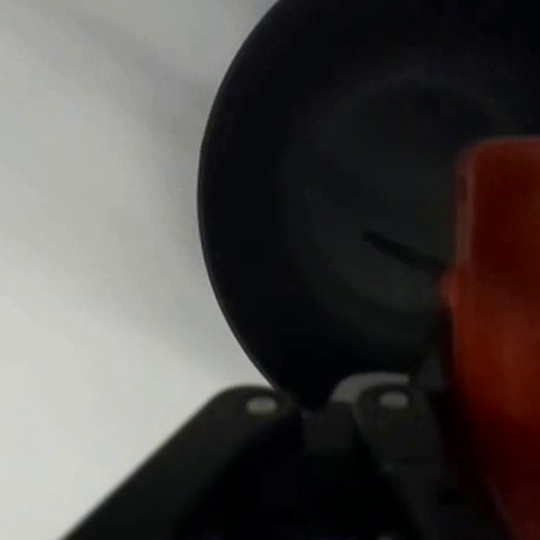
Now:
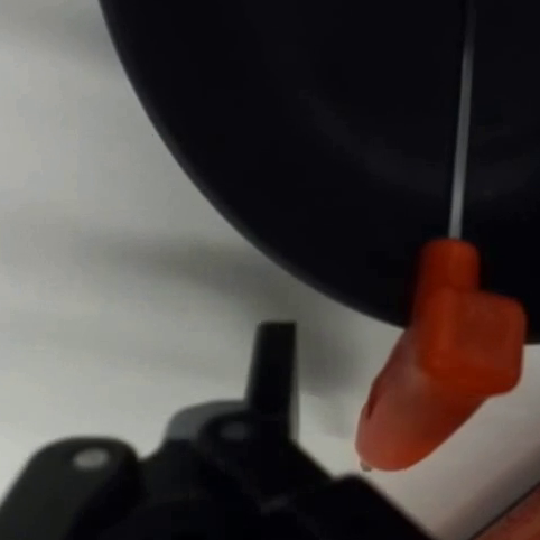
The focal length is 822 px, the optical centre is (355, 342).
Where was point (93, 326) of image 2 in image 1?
[129, 310]
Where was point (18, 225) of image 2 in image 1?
[98, 227]
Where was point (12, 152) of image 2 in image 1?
[109, 177]
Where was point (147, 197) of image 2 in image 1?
[191, 234]
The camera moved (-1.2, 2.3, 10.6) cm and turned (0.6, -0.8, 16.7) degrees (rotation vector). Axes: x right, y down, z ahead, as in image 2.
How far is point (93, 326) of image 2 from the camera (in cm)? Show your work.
Same point in image 1: (129, 310)
Lens distortion: small
With the camera's turn undone = (129, 310) rotated by (-0.6, 0.8, -16.7) degrees = (143, 383)
Shift in y = 383 - 326 = 57 px
Pixels from centre = 383 - 342 = 41 px
Depth = (focal length * move down - pixels from centre * move ahead) / shift = (822 * 2.3 - 41 * 10.6) / 57 = (1890.6 - 434.6) / 57 = 1456 / 57 = 25.5 cm
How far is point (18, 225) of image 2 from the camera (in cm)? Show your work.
Same point in image 1: (98, 227)
Lens distortion: small
With the camera's turn undone = (98, 227) rotated by (-0.6, 0.8, -16.7) degrees = (90, 313)
Shift in y = 313 - 225 = 88 px
Pixels from centre = 313 - 342 = -29 px
Depth = (focal length * move down - pixels from centre * move ahead) / shift = (822 * 2.3 - (-29) * 10.6) / 88 = (1890.6 - (-307.4)) / 88 = 2198 / 88 = 25.0 cm
